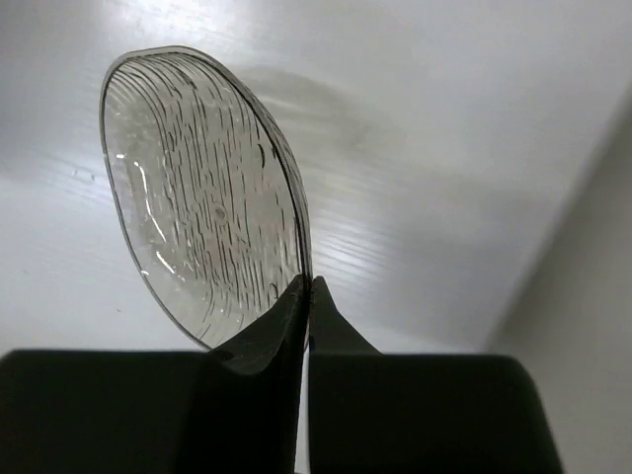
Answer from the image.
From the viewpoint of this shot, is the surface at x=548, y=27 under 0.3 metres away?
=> Yes
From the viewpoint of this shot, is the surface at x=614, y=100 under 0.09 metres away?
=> No
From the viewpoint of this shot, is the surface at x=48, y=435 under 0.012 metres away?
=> No
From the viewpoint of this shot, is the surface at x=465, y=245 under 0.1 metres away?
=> No
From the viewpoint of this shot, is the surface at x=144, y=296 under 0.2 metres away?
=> No
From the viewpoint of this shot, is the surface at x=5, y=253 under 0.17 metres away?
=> No
